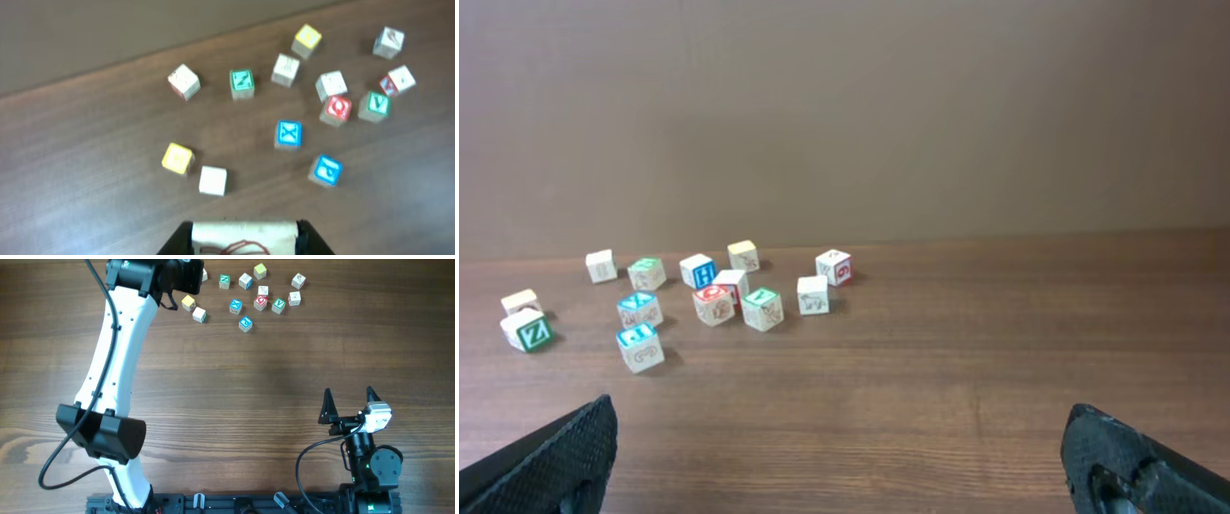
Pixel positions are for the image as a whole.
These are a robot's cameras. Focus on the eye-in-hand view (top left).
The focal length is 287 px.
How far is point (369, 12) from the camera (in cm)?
46.1
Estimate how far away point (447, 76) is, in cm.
43.6
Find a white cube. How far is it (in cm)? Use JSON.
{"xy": [213, 181], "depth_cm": 35.1}
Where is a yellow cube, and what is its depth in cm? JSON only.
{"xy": [178, 157], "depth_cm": 35.6}
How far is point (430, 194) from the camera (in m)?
0.387
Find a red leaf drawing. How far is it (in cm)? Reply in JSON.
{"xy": [247, 254], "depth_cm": 7.7}
